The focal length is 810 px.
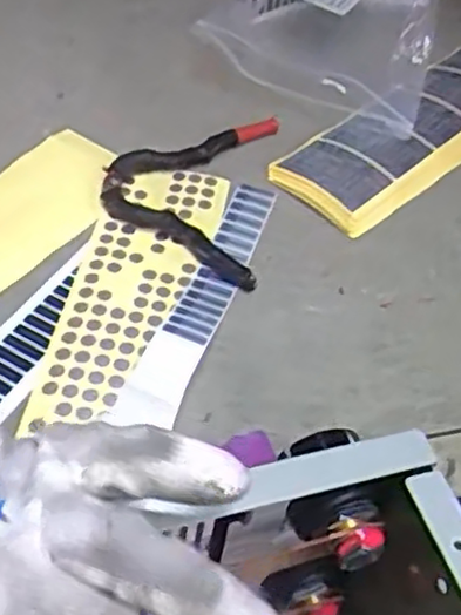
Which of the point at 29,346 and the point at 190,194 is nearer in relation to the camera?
the point at 29,346

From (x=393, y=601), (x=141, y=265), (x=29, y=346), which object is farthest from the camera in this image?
(x=141, y=265)

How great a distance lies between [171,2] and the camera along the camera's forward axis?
841mm

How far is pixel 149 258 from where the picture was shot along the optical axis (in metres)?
0.555

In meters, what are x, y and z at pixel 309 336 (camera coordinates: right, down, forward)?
(0.051, 0.019, 0.535)

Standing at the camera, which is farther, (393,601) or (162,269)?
(162,269)

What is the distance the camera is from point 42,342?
1.641 feet

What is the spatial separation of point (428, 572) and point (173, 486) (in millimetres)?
180

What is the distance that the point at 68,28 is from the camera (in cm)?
78.2

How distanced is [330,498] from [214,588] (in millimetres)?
98

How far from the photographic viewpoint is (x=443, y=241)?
2.016 feet

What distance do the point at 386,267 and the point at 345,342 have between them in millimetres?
80

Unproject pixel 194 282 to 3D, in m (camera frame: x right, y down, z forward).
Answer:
(-0.025, -0.017, 0.544)

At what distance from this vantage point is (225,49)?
2.182 ft

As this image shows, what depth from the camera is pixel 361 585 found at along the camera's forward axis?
397 millimetres

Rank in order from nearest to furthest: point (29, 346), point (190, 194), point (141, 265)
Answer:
point (29, 346) < point (141, 265) < point (190, 194)

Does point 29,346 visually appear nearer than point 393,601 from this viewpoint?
No

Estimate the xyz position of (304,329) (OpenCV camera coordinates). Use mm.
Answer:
(49, 14, 538)

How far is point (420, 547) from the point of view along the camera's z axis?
1.220 ft

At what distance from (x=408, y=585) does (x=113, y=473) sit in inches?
7.77

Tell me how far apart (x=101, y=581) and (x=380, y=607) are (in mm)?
216

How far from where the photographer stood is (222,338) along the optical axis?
526 mm

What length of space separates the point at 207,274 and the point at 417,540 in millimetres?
241
